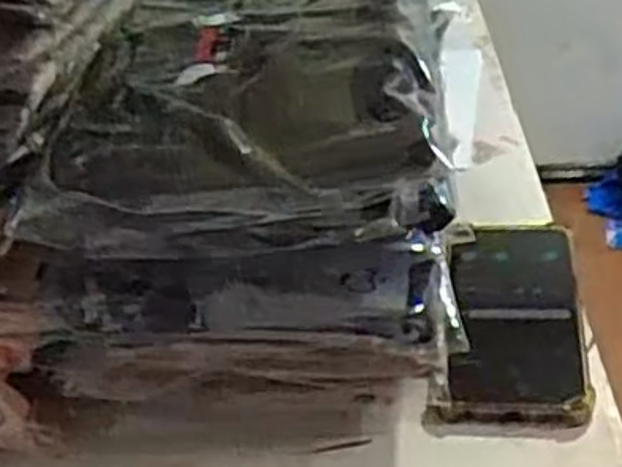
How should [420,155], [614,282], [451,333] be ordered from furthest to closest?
[614,282] → [451,333] → [420,155]

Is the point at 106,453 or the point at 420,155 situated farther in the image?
the point at 106,453

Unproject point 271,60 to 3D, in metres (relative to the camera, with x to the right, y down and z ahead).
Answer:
(-0.019, -0.082, 0.453)

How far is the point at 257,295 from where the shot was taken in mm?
427

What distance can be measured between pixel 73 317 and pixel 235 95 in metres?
0.13

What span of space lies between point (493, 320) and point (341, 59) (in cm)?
18.1

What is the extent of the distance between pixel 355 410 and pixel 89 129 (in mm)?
188

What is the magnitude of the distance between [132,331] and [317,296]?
0.09 metres

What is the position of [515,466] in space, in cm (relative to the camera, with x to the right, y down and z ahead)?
(10.0, 11.4, 46.9)

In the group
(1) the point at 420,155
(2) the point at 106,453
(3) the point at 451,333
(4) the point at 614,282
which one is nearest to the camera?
(1) the point at 420,155

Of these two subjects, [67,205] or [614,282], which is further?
[614,282]

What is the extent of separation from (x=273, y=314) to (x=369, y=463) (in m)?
0.10

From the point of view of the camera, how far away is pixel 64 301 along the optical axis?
1.445 feet

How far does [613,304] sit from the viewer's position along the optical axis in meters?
1.93

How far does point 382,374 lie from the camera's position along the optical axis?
45.7 cm

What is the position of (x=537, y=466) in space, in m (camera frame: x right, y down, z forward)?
(0.111, 0.114, 0.467)

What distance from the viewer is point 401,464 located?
1.547 ft

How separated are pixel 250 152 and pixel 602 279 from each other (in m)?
1.69

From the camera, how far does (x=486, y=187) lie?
690 mm

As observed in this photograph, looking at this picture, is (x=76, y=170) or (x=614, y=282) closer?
(x=76, y=170)

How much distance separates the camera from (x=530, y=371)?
1.690ft

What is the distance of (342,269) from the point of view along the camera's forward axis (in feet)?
1.38

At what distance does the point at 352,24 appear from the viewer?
0.47 meters
